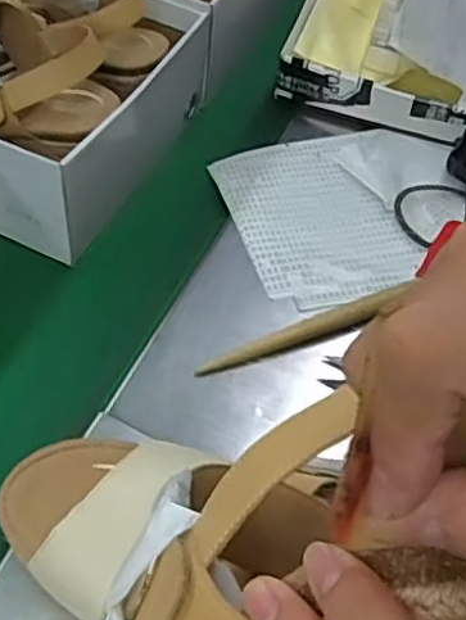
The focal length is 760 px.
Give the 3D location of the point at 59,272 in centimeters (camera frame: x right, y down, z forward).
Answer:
(-13.0, -2.9, 56.1)

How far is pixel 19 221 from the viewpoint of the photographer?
0.554m

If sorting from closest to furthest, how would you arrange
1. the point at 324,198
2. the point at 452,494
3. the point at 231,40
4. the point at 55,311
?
the point at 452,494 → the point at 55,311 → the point at 324,198 → the point at 231,40

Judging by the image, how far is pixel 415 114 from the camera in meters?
0.638

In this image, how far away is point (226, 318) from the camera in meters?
0.541

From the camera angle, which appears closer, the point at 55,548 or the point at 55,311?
the point at 55,548

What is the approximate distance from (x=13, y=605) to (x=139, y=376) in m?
0.154

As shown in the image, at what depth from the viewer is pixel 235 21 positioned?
0.757m

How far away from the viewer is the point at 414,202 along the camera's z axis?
0.614m

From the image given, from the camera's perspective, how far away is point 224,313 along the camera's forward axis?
0.544 meters

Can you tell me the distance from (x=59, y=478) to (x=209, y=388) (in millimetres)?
131

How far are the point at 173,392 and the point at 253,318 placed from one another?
8.2 centimetres

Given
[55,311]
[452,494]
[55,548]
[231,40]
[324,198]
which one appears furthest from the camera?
[231,40]

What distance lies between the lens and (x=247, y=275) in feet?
1.849

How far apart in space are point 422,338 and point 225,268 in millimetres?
423

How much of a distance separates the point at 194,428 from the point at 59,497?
0.109 m

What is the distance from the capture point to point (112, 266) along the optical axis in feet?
1.849

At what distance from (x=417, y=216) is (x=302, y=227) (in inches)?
3.71

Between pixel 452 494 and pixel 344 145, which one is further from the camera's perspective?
pixel 344 145

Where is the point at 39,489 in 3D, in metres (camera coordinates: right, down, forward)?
(-0.101, 0.092, 0.399)

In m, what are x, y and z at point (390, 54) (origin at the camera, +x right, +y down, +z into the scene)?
(0.138, -0.226, 0.662)

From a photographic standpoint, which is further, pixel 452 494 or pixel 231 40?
pixel 231 40

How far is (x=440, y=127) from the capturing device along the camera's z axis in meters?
0.648
